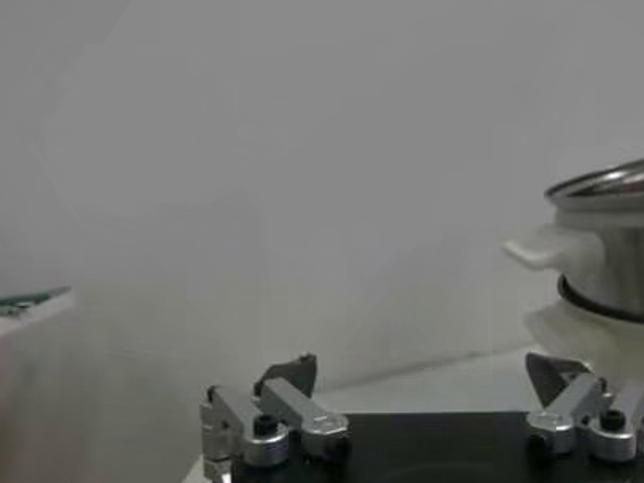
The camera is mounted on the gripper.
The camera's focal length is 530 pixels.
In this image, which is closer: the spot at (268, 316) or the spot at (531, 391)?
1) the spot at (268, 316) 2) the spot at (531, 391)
2
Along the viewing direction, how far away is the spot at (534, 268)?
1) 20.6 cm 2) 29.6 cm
2
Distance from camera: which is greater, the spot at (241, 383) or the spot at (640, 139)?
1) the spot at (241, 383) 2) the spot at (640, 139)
1
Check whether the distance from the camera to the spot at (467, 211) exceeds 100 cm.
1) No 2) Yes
1
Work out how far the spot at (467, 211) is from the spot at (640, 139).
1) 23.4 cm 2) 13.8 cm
1
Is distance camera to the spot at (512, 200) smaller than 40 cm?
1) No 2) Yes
1
